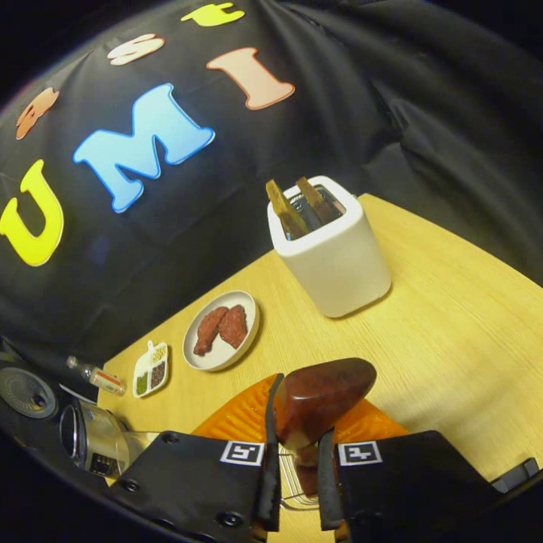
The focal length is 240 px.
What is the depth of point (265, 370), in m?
0.37
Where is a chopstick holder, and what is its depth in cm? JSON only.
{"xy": [335, 260], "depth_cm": 29.2}
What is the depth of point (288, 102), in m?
0.57
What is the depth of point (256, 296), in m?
0.54
